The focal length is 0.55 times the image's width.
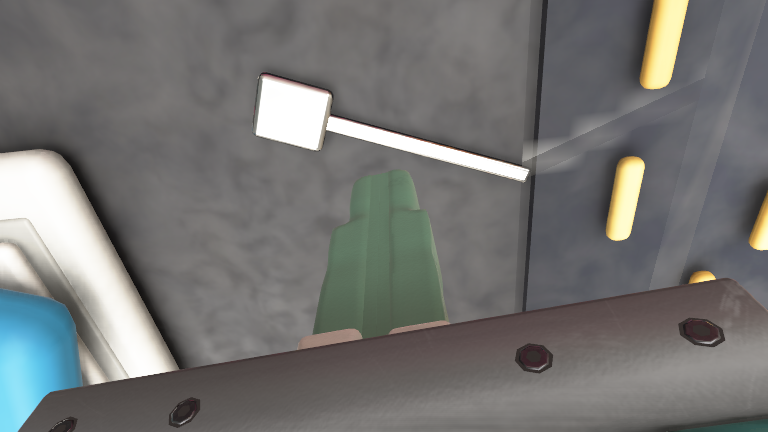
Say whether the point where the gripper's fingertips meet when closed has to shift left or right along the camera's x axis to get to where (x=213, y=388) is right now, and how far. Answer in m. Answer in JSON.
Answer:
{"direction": "left", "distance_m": 0.027}

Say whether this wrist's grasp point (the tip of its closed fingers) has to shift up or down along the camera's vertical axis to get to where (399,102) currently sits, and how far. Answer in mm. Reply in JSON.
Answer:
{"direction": "up", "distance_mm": 55}

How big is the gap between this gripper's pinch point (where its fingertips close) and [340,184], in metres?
0.112

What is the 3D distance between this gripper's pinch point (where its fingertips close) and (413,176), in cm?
10.8

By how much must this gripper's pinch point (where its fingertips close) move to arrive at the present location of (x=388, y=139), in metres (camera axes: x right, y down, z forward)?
(0.001, -0.036, 0.088)

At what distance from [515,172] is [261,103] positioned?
14.6 centimetres

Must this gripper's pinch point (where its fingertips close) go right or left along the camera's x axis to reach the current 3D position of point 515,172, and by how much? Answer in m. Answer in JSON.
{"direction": "right", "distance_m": 0.075}

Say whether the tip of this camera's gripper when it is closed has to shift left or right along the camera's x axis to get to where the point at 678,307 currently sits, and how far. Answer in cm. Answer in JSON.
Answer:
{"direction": "right", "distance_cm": 3.9}

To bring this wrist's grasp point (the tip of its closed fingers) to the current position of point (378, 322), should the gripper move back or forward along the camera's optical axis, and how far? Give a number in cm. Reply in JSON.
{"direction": "back", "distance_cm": 6.5}

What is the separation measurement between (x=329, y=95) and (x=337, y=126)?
0.70 inches

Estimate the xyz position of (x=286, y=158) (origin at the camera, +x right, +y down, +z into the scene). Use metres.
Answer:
(-0.057, -0.033, 0.252)

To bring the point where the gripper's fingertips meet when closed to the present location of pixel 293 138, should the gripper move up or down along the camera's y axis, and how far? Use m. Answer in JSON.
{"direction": "up", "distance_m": 0.036}

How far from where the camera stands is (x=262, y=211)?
0.271 metres

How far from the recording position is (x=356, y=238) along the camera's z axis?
0.376 ft

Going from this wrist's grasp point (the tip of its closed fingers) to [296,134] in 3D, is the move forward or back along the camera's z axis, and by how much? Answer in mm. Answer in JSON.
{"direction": "forward", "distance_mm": 83}

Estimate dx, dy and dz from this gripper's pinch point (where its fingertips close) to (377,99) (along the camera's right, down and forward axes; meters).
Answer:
(-0.005, -0.056, 0.081)

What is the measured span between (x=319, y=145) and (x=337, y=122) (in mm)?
16

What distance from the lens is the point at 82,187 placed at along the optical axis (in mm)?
262

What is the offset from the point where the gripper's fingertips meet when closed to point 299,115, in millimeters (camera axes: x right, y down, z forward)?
(-46, -47, 78)

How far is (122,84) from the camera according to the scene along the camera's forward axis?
23.0 centimetres
